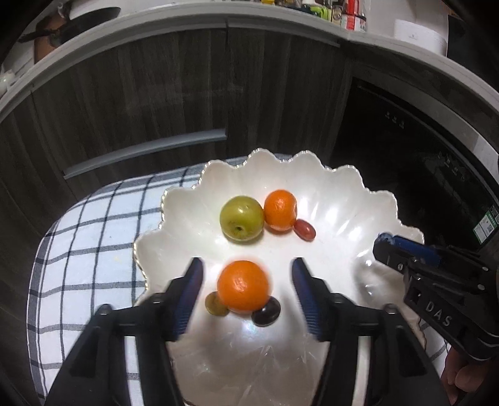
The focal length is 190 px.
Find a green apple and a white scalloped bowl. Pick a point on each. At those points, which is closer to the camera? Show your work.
Green apple: at (241, 216), depth ≈ 18.8 cm
White scalloped bowl: at (227, 361), depth ≈ 12.8 cm
Depths: 12.8 < 18.8
Answer: white scalloped bowl
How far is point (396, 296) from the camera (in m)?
0.139
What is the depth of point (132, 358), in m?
0.121
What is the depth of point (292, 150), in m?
0.662
